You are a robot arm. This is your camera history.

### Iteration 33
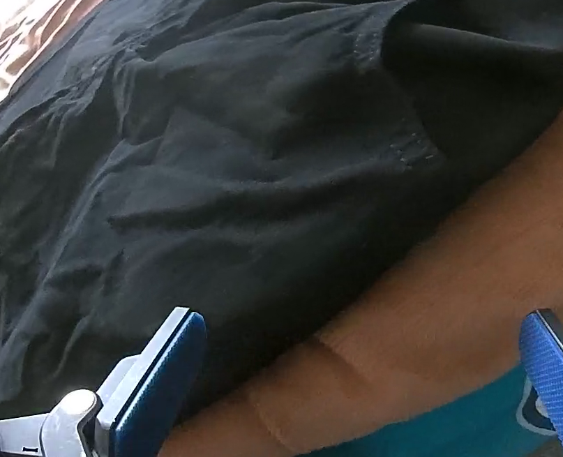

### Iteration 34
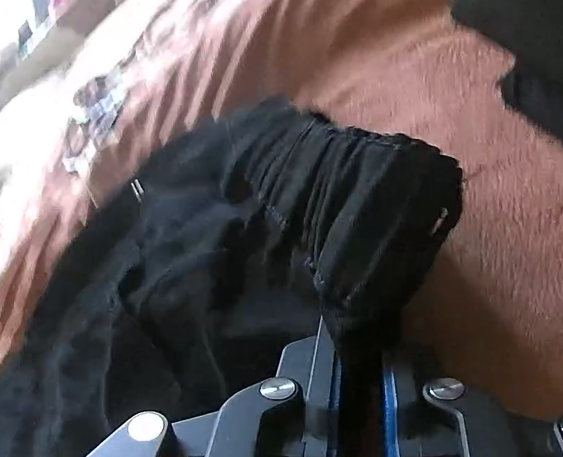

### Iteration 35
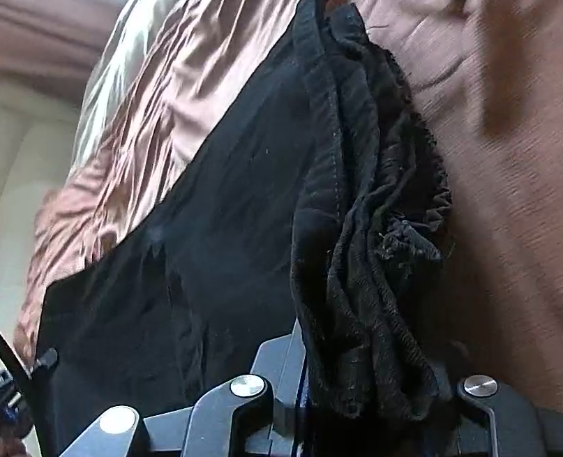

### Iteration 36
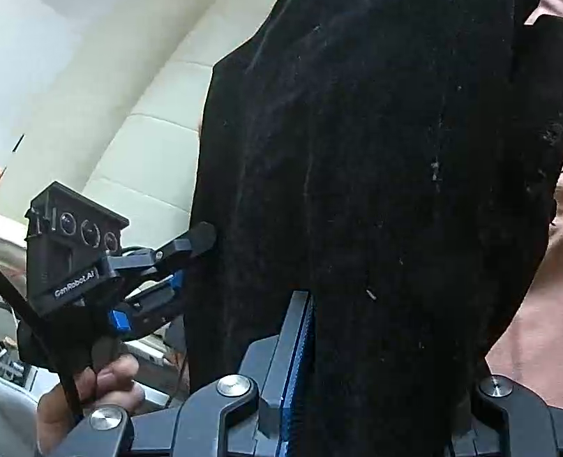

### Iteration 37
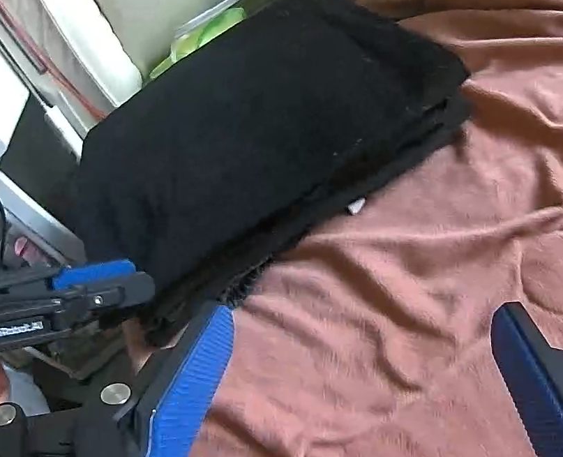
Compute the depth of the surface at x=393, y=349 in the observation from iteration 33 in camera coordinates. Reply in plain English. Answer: About 15.8 cm.
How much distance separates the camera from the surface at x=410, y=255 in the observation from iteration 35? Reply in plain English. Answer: Estimated at 9.1 cm.
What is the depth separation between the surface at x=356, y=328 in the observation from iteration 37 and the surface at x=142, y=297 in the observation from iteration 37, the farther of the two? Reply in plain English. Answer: About 6.5 cm further away.
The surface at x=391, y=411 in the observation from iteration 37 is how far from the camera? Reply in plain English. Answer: It's roughly 21.1 cm from the lens.
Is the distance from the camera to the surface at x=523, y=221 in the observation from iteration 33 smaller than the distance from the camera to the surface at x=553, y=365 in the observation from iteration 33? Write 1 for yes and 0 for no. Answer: 0
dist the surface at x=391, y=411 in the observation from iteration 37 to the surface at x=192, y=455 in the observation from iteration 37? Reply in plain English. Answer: 12.5 cm or so.
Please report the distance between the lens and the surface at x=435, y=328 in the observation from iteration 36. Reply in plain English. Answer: 7.7 cm from the camera.
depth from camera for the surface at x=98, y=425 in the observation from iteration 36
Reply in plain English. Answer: It's roughly 7.4 cm from the lens.
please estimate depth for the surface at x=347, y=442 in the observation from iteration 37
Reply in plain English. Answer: Roughly 21.2 cm from the viewpoint.
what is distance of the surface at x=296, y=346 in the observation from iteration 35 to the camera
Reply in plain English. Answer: It's roughly 9.2 cm from the lens.
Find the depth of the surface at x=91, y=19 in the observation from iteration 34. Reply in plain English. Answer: About 112.9 cm.
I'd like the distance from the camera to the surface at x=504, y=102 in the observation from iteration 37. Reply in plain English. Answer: About 29.4 cm from the camera.
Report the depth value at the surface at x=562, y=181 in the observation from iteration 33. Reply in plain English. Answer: Close to 14.1 cm.
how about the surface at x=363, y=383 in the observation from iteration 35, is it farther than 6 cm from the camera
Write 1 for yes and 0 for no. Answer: 1
